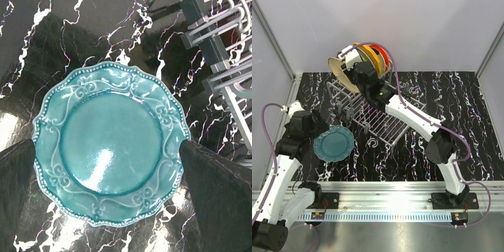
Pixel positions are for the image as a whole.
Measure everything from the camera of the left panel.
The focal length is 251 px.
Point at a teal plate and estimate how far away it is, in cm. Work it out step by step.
Location: (110, 143)
Endpoints: (92, 224), (124, 66)
Span in the image = sqrt((124 - 92)^2 + (224 - 66)^2) = 161 px
Physical span ≈ 20.1 cm
Depth = focal length * physical span / span in the image = 251 * 20.1 / 161 = 31.3 cm
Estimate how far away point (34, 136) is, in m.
0.292
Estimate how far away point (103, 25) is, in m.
0.343
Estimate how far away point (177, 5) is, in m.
0.372
